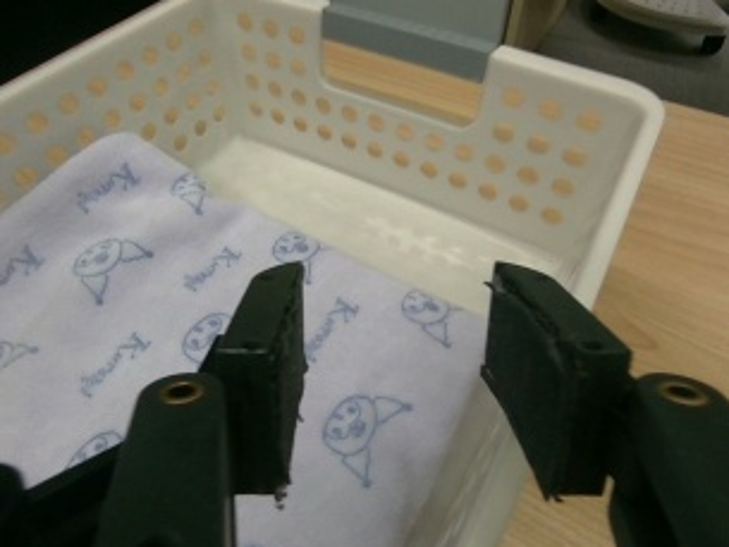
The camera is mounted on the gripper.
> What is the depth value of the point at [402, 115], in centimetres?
24
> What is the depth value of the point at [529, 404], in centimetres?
8
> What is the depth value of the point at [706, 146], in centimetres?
30
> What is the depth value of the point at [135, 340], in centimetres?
18
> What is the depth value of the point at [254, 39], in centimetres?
25
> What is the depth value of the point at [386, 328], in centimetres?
18
